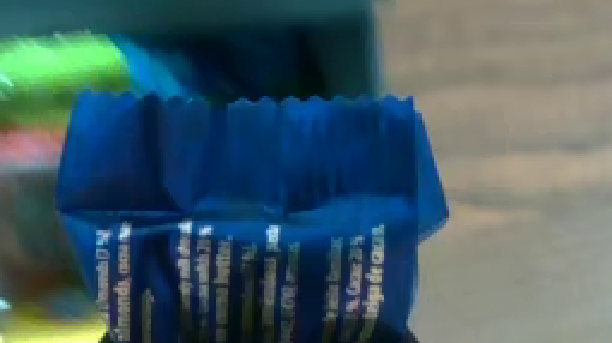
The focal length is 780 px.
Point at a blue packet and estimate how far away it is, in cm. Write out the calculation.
Position in the image: (253, 209)
Edge pixels: (99, 302), (411, 307)
Apparent size = √((411 - 99)² + (307 - 302)²) = 312 px
Actual size ≈ 2.9 cm
Depth = focal length · actual size / apparent size = 780 · 2.9 / 312 = 7.2 cm
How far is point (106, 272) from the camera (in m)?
0.07
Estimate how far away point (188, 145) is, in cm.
7.4
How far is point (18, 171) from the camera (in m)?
0.22
